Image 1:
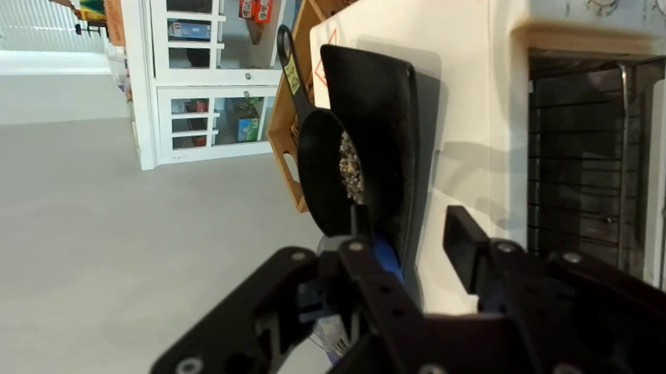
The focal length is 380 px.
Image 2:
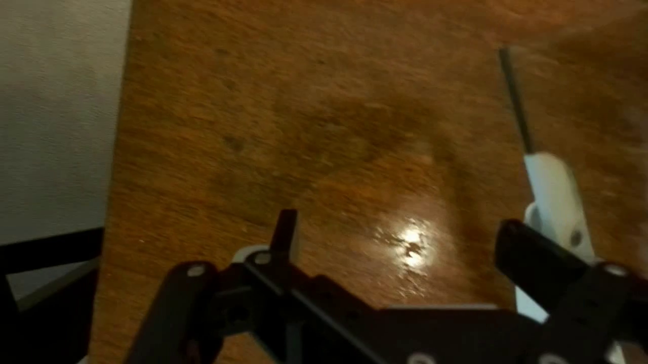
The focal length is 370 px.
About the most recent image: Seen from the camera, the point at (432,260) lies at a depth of 9.5 inches.
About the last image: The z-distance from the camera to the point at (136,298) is 10.3 inches.
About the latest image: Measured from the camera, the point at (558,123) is 8.6 inches away.
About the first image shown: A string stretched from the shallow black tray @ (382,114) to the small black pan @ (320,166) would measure 2.6 inches.
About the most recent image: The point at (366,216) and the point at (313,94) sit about 3.3 inches from each other.
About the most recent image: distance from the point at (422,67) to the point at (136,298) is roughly 9.7 inches
